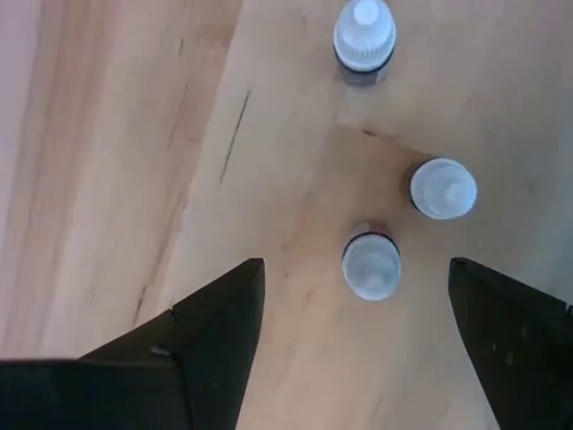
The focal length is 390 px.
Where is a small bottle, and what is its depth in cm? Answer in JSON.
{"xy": [363, 30], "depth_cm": 9.8}
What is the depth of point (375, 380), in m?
0.154
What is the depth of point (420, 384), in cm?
15.3
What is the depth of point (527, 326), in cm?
7.3
